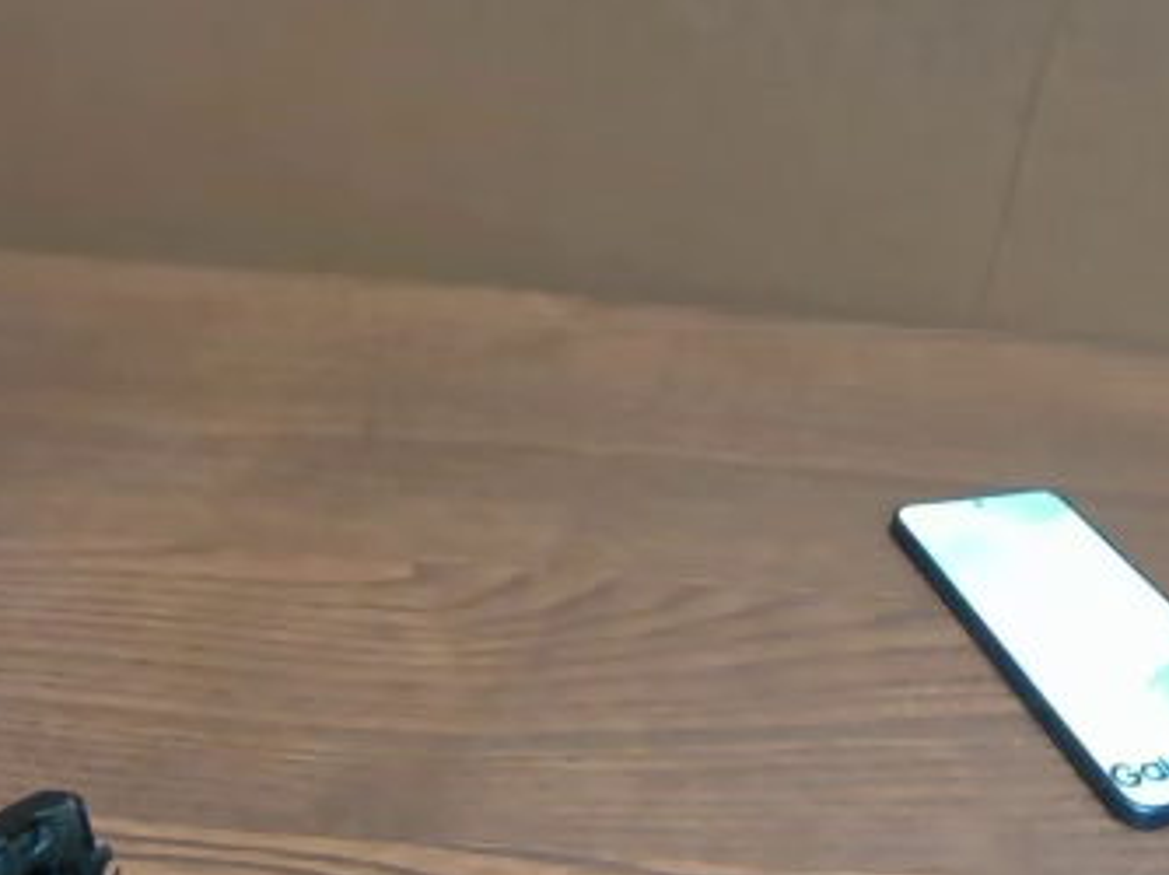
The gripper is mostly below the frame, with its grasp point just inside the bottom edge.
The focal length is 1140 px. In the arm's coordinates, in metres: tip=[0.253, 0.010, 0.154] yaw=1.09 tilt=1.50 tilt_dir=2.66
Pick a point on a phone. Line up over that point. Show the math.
Phone: at (1167, 722)
Going straight down, the gripper lands: below the picture
Error right in the picture ≈ 0.172 m
Error up in the picture ≈ 0.195 m
Picture right, in the arm's axes = (cos(yaw), sin(yaw)) = (cos(1.09), sin(1.09)) = (0.462, 0.887)
Picture up, in the arm's axes = (-sin(yaw), cos(yaw)) = (-0.887, 0.462)
Move = error right × picture right + error up × picture up = 0.172 × (0.462, 0.887) + 0.195 × (-0.887, 0.462) = (-0.094, 0.243) m
Goal = tip + move = (0.253, 0.010) + (-0.094, 0.243) = (0.159, 0.253) m
Distance to move = √((-0.094)² + 0.243²) = 0.261 m
Lined up before the move (within 0.02 m)? 0.261 ≥ 0.02, so no
